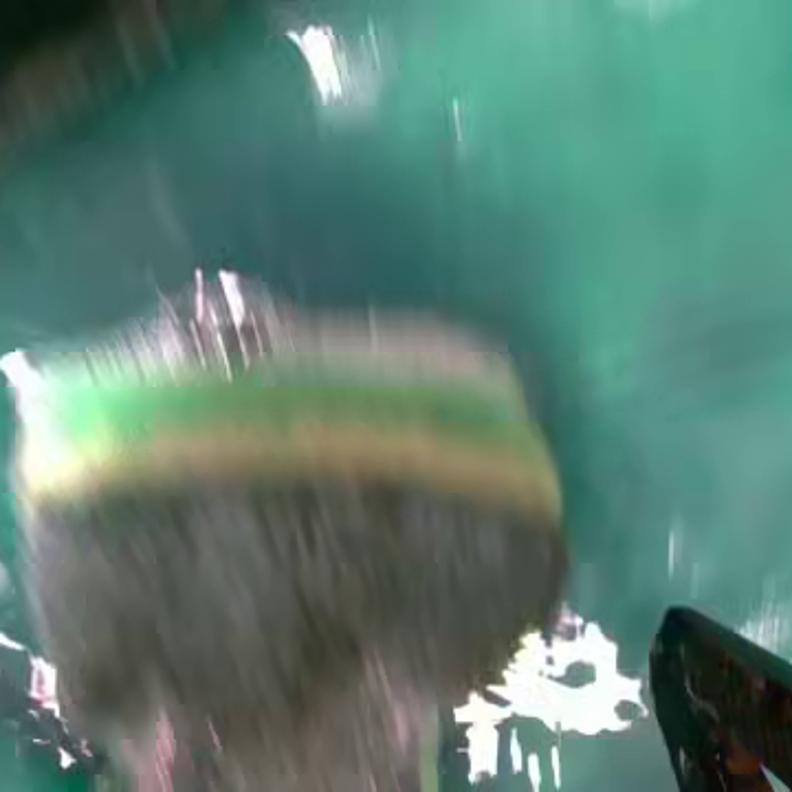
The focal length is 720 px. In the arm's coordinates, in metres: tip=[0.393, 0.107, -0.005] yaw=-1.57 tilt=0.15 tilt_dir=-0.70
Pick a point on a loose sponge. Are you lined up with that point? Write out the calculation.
Loose sponge: pixel (287, 507)
Going straight down, the gripper lands at: (287, 625)
Gap right in the picture ≈ 0.000 m
Gap up in the picture ≈ 0.018 m
Picture right, in the arm's axes = (cos(yaw), sin(yaw)) = (cos(-1.57), sin(-1.57)) = (0.001, -1.000)
Picture up, in the arm's axes = (-sin(yaw), cos(yaw)) = (1.000, 0.001)
Move = gap right × picture right + gap up × picture up = 0.000 × (0.001, -1.000) + 0.018 × (1.000, 0.001) = (0.018, 0.000) m
New position = tip + move = (0.393, 0.107) + (0.018, 0.000) = (0.411, 0.107) m
Distance to move = √(0.018² + 0.000²) = 0.018 m
Lined up (within 0.02 m)? 0.018 < 0.02, so yes
